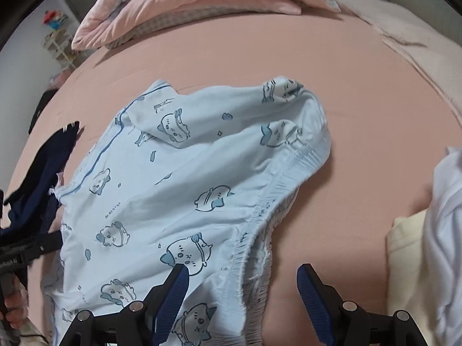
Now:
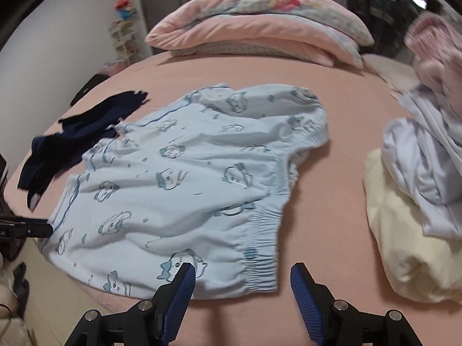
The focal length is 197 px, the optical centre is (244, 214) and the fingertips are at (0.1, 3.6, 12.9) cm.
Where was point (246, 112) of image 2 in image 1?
[192, 138]
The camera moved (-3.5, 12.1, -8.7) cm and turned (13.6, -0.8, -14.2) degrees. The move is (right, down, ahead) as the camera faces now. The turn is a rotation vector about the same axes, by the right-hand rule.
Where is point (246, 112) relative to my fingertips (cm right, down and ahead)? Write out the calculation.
Same point in image 1: (192, 138)
Lens distortion: too large to triangulate
Estimated depth: about 26.5 cm
Right of the camera: about 0.2 cm
Down from the camera: about -15.2 cm
Offset = (right, down, depth) - fingertips = (0.2, -15.2, 26.5) - (0.1, 3.6, 12.9) = (0.1, -18.8, 13.6) cm
Is that point where the fingertips would close? no
